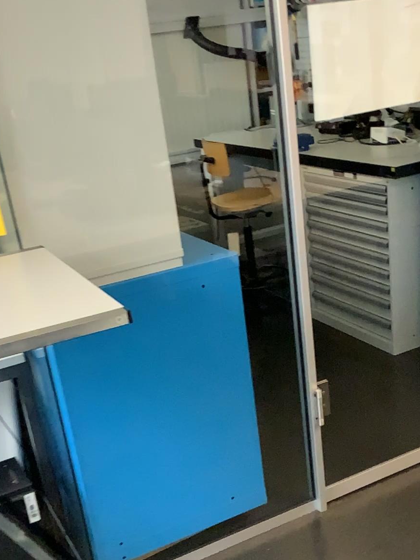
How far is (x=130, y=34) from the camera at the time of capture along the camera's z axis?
1951 millimetres

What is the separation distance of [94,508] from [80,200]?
88 centimetres

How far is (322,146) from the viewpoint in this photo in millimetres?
3749

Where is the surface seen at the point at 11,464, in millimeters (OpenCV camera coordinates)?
(-656, 611, 2534)

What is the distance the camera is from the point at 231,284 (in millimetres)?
2279

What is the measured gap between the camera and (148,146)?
80.2 inches

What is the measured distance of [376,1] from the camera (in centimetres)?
220

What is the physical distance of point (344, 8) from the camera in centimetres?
218

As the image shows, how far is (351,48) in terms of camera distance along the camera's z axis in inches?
86.8

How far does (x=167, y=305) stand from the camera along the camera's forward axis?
217 centimetres

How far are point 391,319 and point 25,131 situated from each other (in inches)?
88.6

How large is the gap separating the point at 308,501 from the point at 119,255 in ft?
3.57

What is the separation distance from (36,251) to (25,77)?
423 millimetres

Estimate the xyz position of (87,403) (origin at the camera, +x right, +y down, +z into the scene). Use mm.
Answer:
(-339, 342, 2130)

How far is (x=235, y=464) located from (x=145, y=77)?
3.91ft

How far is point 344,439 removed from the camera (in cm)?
290

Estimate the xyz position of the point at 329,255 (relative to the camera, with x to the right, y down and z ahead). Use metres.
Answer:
(0.60, -0.13, 3.86)
